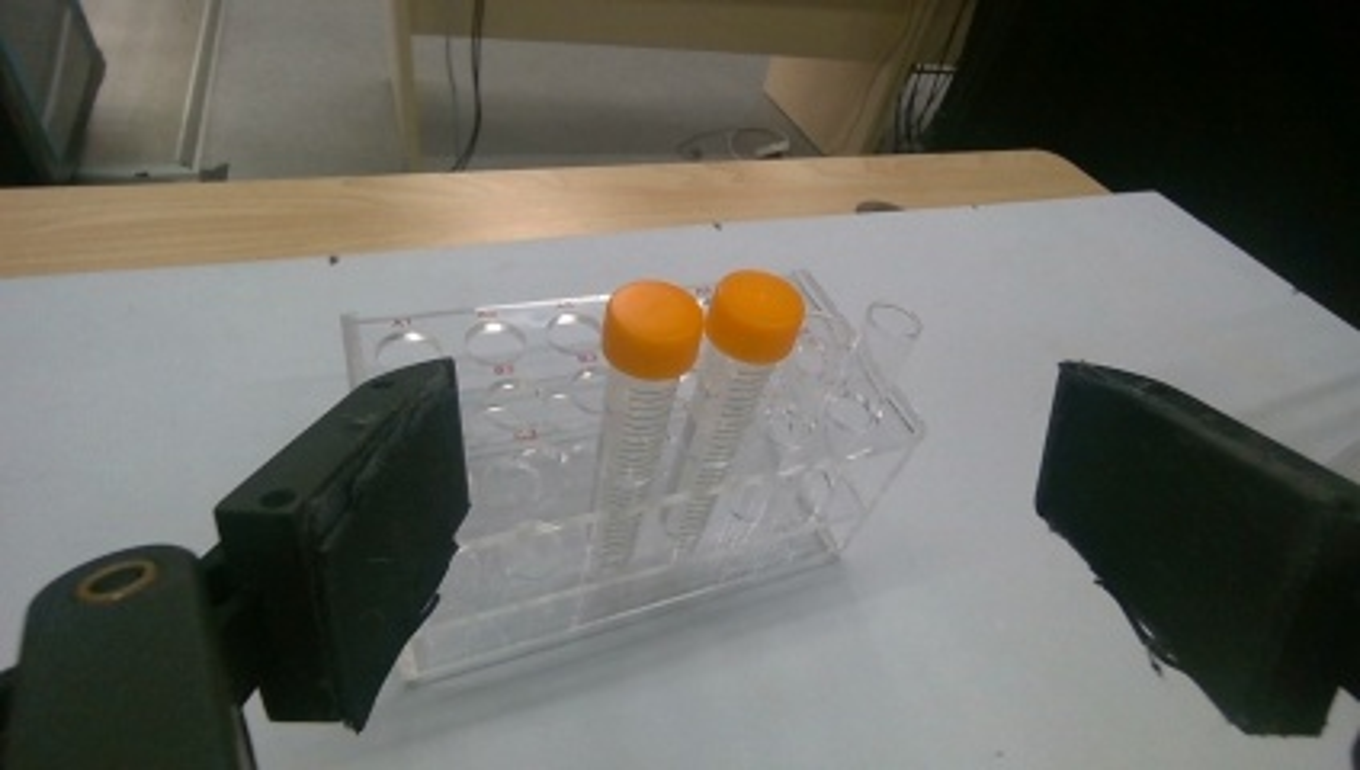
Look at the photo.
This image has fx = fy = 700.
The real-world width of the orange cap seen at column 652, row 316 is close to 0.02 m.
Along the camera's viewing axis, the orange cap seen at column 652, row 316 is 0.14 m out.
